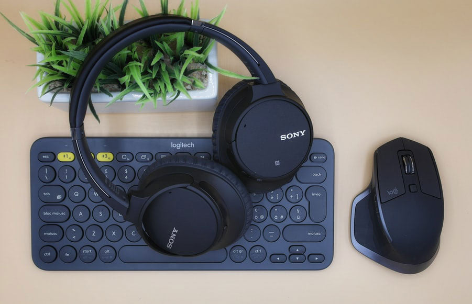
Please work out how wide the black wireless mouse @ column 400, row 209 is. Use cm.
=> 8.6 cm
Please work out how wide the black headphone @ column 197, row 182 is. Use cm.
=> 19.3 cm
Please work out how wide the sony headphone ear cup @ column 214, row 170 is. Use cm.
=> 8.5 cm
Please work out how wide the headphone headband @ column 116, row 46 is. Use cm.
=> 13.6 cm
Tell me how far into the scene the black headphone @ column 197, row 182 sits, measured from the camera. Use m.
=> 0.399 m
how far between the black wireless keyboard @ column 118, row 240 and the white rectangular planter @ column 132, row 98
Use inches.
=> 5.8 in
